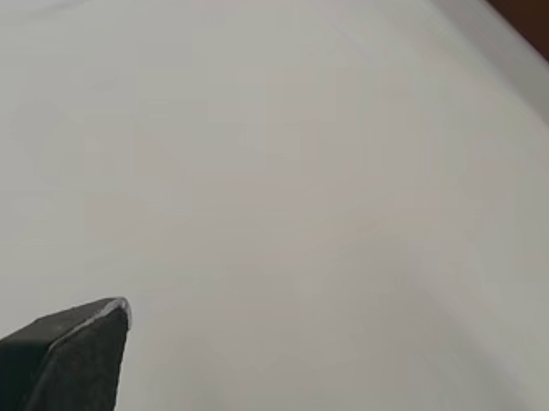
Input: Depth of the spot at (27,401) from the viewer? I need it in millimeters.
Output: It's about 65 millimeters away.
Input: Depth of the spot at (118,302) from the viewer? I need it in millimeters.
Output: It's about 97 millimeters away.
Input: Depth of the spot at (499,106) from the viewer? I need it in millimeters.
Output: It's about 246 millimeters away.
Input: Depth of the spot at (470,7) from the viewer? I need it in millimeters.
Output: It's about 277 millimeters away.
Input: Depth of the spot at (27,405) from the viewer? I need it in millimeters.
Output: It's about 65 millimeters away.
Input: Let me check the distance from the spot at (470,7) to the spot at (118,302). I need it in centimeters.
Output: Somewhere around 22.8 centimeters.
